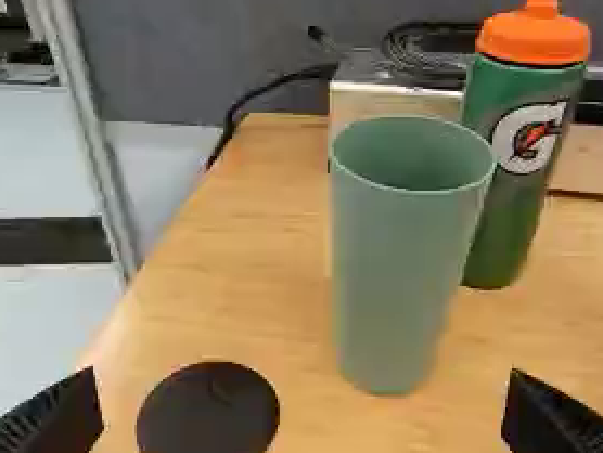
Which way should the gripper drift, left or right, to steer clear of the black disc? right
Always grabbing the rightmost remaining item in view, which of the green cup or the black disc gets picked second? the black disc
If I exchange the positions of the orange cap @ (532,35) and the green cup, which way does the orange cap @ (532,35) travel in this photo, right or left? left
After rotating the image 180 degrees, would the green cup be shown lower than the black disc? yes
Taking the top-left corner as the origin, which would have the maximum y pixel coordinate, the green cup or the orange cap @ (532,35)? the green cup
